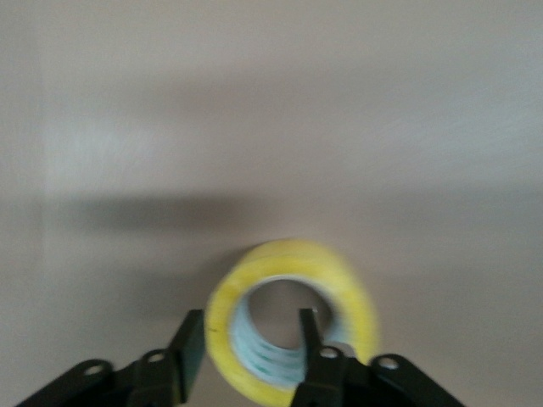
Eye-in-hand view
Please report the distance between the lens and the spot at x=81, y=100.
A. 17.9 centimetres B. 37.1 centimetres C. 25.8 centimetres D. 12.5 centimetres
C
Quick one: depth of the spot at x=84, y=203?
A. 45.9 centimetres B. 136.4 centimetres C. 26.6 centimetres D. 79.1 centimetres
C
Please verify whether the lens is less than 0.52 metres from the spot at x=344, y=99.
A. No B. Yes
B
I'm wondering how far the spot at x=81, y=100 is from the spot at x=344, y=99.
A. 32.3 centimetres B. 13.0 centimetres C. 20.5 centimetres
C
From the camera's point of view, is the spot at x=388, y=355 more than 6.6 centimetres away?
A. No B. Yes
B
